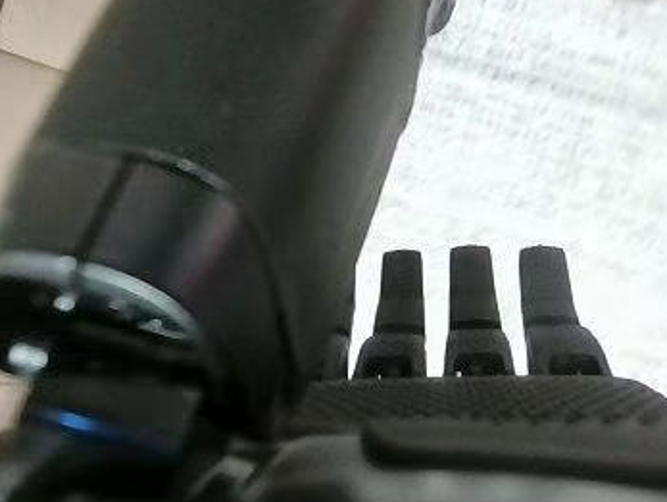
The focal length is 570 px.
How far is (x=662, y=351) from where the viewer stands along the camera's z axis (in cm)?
61.9

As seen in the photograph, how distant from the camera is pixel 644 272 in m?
0.613

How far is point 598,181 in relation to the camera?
0.611 metres

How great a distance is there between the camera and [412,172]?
0.657m

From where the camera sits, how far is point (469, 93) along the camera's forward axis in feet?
2.068

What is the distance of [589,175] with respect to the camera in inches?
24.13

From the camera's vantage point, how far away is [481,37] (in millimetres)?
620

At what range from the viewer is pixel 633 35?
585 millimetres
